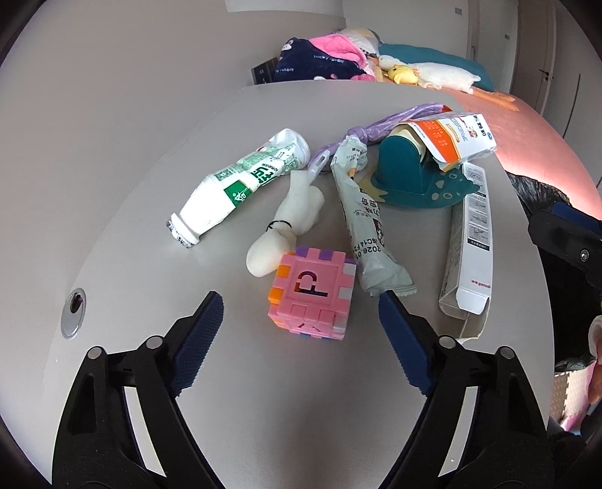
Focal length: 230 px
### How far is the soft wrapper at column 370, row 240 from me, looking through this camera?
124 mm

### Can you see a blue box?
no

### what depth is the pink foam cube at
112 mm

